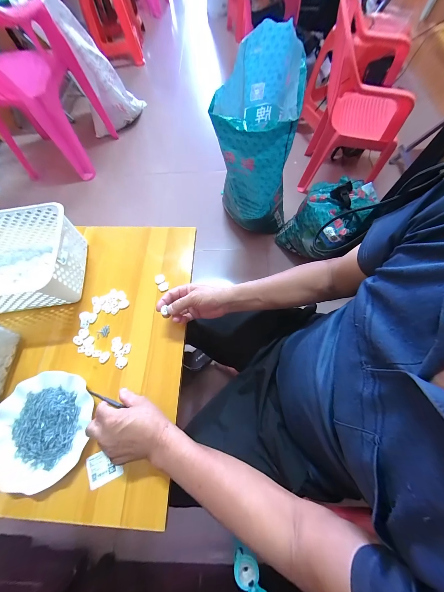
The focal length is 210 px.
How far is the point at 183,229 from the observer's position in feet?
1.816

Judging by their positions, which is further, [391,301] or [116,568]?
[116,568]

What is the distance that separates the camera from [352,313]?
10.70 inches

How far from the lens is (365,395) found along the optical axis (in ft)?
0.738

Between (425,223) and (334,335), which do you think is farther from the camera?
(334,335)

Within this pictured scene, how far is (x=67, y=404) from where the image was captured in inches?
15.27

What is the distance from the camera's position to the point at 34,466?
35.8 centimetres

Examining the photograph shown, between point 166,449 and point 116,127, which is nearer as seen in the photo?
point 166,449

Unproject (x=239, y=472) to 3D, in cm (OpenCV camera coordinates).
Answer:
(2.6, 26.7, 31.2)

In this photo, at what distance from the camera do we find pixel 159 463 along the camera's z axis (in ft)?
1.010

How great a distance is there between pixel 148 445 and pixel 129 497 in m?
0.122

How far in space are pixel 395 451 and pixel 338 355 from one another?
117mm

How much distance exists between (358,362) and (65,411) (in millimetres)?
493

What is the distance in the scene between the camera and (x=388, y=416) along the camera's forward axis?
0.637 feet

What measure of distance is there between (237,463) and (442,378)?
30.0cm

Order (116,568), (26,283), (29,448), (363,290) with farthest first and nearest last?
(116,568)
(26,283)
(29,448)
(363,290)

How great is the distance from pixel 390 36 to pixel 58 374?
192.1cm

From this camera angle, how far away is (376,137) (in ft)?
3.049

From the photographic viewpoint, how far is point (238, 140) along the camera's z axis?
0.629m

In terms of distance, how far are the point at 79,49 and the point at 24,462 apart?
1801 mm

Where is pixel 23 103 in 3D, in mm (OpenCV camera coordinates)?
(-995, -966, 1038)

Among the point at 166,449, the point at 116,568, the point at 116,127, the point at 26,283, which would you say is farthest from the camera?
the point at 116,127

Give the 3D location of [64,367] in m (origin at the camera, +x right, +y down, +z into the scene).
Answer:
(-0.333, 0.151, 0.437)
